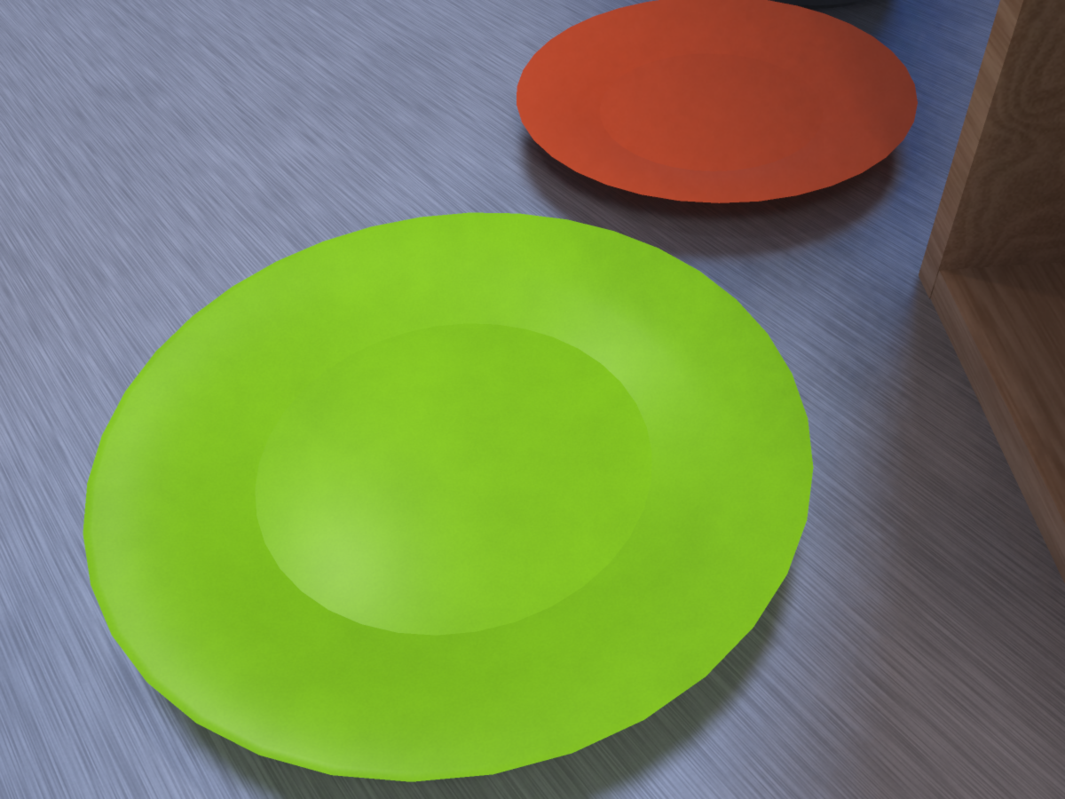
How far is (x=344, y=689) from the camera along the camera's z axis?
0.30 meters

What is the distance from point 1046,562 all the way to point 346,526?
23.9 cm

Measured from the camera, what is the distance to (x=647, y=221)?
18.29 inches

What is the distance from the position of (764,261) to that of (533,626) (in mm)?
211

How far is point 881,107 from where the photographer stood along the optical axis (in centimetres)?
49.5

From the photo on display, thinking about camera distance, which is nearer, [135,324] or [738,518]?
[738,518]

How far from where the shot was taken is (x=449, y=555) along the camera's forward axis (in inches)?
13.28

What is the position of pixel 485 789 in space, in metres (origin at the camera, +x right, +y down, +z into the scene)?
(-0.014, 0.114, 0.286)

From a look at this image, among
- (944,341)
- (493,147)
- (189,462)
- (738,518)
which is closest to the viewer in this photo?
(738,518)

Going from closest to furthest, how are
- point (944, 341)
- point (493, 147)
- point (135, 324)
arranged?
1. point (944, 341)
2. point (135, 324)
3. point (493, 147)

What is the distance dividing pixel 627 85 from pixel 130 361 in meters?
0.30

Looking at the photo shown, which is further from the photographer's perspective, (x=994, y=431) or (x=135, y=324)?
(x=135, y=324)

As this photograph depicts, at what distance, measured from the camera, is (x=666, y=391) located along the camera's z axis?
1.241 ft

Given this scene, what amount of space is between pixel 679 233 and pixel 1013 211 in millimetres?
140

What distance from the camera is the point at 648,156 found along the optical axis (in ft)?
1.62

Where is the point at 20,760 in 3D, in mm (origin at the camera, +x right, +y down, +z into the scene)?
(-157, 111, 300)

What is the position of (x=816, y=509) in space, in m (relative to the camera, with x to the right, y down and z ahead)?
(0.101, 0.039, 0.346)

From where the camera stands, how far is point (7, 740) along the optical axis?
1.000ft

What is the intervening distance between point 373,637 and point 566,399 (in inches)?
4.79

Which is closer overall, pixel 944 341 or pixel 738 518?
pixel 738 518

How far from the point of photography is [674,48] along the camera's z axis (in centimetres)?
56.3

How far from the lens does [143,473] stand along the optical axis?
0.35 metres

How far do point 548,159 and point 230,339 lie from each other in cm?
19.5
